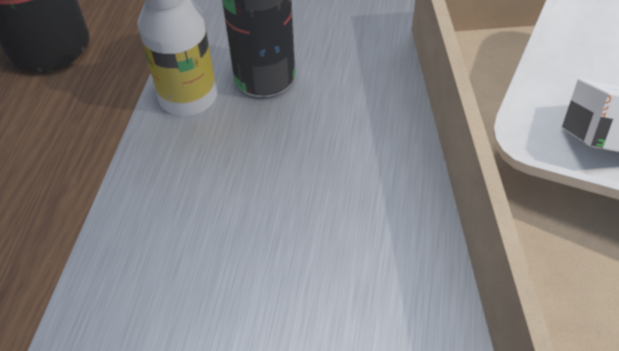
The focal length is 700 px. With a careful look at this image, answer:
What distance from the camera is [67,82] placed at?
23.70 inches

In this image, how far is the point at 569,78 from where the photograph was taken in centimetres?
51.3

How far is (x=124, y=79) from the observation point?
603 millimetres

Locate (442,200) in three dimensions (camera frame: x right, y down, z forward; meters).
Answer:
(0.098, 0.019, 0.516)

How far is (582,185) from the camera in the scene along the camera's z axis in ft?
1.521

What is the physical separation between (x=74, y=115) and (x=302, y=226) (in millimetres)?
221

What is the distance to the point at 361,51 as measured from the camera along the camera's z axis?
0.616 metres

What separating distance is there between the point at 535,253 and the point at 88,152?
0.348 m

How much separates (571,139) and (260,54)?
9.35 inches

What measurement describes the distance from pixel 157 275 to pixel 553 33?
348 millimetres

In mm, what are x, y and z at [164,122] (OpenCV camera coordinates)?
(-119, -43, 570)

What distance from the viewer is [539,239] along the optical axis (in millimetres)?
491

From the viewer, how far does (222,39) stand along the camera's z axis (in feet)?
2.068

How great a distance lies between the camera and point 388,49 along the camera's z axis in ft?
2.024

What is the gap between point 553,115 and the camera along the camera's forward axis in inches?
19.65

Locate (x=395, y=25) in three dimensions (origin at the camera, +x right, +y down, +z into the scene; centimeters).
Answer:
(7.9, -13.6, 63.6)
